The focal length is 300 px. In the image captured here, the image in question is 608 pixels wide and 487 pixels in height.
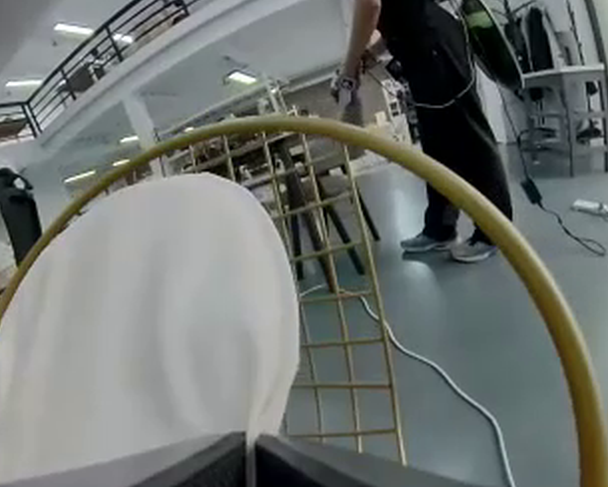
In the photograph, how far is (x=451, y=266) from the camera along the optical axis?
1.321 m

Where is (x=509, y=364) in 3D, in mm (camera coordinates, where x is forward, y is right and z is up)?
(748, 596, -318)

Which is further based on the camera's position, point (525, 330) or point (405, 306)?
point (405, 306)

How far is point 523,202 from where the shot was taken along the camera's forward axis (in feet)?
5.677

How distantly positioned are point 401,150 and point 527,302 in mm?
1096

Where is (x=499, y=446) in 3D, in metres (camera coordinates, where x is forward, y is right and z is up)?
(0.545, 0.465, -0.435)

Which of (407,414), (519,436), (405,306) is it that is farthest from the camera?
(405,306)

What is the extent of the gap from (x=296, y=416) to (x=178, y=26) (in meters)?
4.426

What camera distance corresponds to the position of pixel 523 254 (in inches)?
5.17

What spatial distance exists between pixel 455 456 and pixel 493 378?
262 mm

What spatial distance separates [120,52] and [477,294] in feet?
17.142

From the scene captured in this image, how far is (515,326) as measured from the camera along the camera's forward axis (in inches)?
34.39

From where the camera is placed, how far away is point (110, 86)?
12.298 feet

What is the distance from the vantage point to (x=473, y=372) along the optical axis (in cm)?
76.4

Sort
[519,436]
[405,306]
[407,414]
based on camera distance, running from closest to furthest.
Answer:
1. [519,436]
2. [407,414]
3. [405,306]

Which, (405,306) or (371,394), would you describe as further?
(405,306)

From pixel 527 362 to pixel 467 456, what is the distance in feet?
1.145

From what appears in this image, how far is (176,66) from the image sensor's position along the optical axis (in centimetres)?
376.0

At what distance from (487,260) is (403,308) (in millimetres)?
493

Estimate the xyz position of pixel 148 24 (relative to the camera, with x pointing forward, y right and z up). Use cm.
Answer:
(372.4, -213.9, 334.0)

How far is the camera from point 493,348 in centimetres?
82.1

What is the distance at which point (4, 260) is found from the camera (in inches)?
94.34
